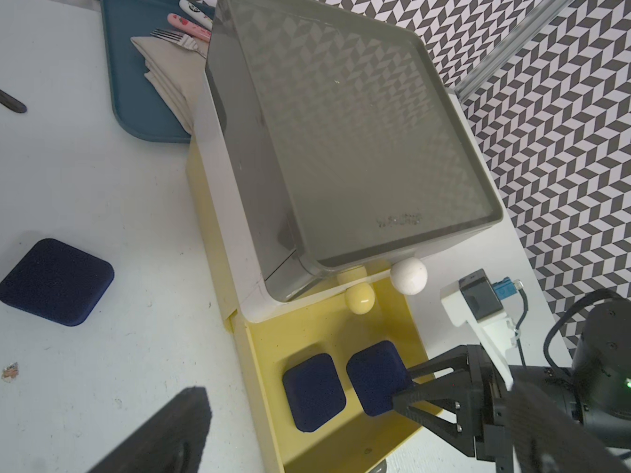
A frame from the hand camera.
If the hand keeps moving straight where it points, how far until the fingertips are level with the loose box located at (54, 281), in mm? 149 mm.
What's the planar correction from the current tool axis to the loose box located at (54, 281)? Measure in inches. Go 9.5 in left and 3.0 in down.
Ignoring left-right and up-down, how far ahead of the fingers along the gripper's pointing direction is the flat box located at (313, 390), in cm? About 15.8 cm, forward only.
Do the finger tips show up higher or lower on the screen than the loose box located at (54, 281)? In the photo, the finger tips appear lower than the loose box located at (54, 281).
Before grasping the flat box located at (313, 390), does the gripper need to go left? yep
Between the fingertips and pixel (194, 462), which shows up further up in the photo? In the photo, the fingertips appear further up.
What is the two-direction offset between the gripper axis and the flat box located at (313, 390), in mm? It's 31 mm left and 219 mm down.
